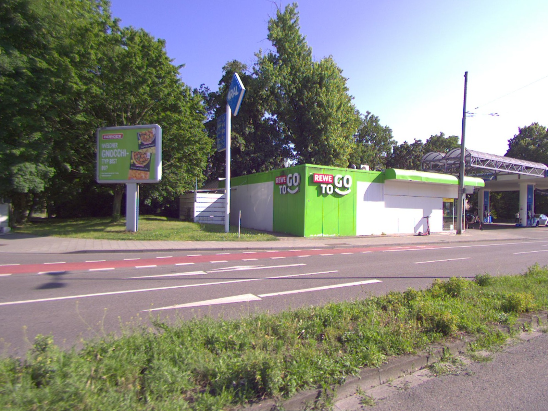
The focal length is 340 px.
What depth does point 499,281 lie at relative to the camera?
582 centimetres

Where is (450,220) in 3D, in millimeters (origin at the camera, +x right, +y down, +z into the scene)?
(13209, 1080, 24370)

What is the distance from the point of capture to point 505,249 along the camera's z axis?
513 inches

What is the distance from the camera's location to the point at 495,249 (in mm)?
13051

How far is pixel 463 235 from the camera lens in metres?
20.5

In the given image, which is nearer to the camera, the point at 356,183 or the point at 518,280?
the point at 518,280

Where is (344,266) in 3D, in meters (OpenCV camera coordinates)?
(1.88, 1.55, 8.80)

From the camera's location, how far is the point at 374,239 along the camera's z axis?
16.9 metres

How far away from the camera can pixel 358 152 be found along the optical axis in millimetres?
52359

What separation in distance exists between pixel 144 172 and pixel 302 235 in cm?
865

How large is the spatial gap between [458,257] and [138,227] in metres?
15.2

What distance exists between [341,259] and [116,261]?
6.58 metres

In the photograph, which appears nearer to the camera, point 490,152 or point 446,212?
point 446,212

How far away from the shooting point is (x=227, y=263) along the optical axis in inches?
378

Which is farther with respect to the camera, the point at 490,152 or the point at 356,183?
the point at 490,152

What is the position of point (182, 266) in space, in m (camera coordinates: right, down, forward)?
(-2.41, 1.55, 9.09)

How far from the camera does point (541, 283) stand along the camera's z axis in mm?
5787

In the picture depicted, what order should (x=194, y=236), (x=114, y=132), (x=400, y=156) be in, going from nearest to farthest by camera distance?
(x=194, y=236), (x=114, y=132), (x=400, y=156)

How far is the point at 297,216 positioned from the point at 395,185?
301 inches

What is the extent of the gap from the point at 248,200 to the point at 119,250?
11818mm

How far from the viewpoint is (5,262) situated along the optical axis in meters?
9.75

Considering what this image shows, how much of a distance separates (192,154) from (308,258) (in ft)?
41.9

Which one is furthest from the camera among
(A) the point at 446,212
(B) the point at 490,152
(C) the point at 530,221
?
(C) the point at 530,221
